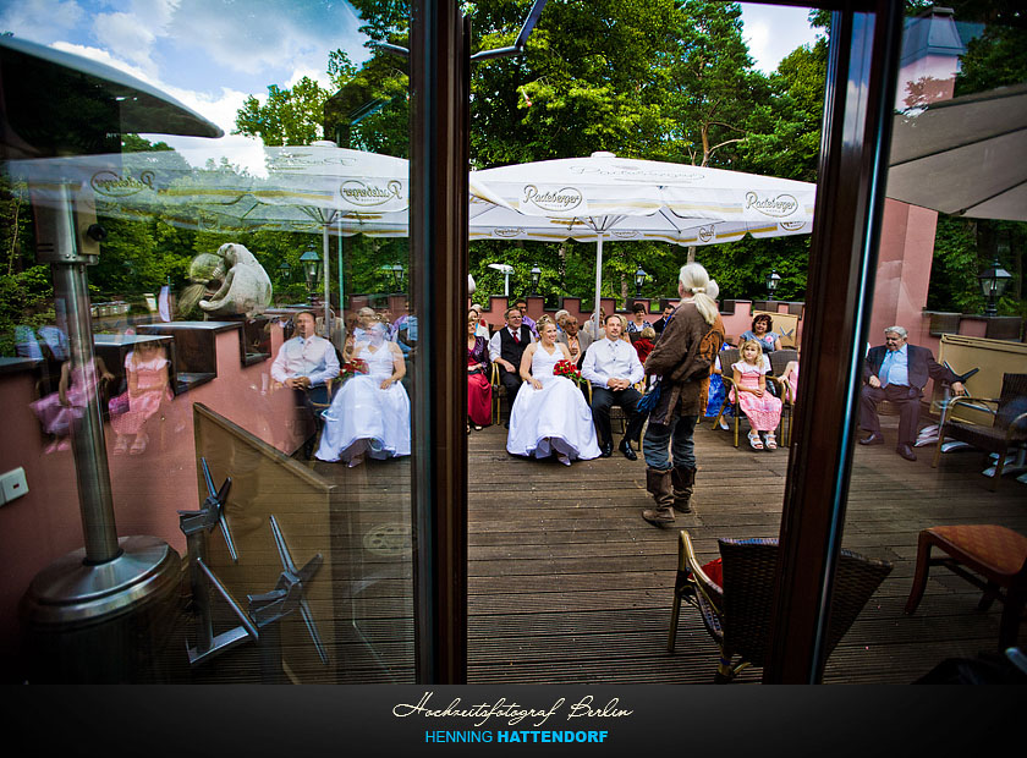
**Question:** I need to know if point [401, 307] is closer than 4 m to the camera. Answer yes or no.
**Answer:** Yes.

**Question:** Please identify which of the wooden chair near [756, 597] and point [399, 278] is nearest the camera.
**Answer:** point [399, 278]

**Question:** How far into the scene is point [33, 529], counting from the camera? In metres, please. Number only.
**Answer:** 0.91

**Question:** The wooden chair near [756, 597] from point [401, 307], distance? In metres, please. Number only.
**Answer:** 1.38

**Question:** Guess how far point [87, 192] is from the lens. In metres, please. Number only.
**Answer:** 0.96

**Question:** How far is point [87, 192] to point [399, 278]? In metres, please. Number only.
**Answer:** 0.72

